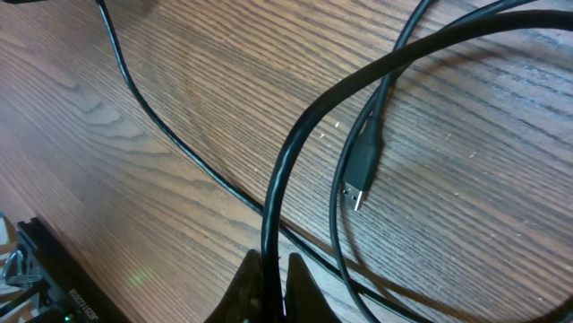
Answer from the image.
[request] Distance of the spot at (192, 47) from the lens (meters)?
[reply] 0.196 meters
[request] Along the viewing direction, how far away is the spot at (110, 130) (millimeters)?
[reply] 259 millimeters
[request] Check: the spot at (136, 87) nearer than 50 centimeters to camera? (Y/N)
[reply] Y
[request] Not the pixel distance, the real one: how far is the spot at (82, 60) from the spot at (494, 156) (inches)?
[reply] 12.5 inches
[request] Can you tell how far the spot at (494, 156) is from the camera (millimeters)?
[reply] 125 millimeters
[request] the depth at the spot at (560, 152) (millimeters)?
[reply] 114 millimeters
